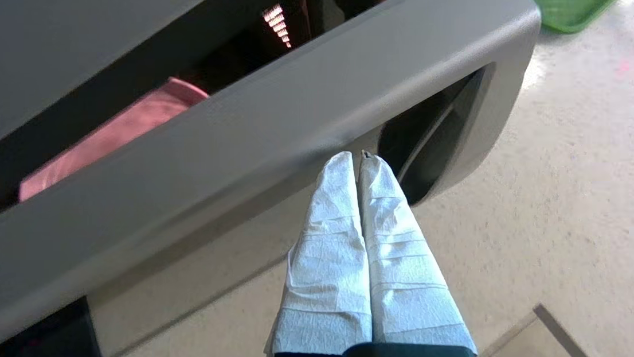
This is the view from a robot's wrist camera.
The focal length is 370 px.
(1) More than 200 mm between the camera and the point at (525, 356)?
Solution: yep
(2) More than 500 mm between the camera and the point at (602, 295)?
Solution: nope
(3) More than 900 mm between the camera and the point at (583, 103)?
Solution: nope
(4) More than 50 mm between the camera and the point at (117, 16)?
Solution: yep
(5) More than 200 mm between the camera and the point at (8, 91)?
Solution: nope
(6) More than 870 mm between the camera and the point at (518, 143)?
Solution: nope
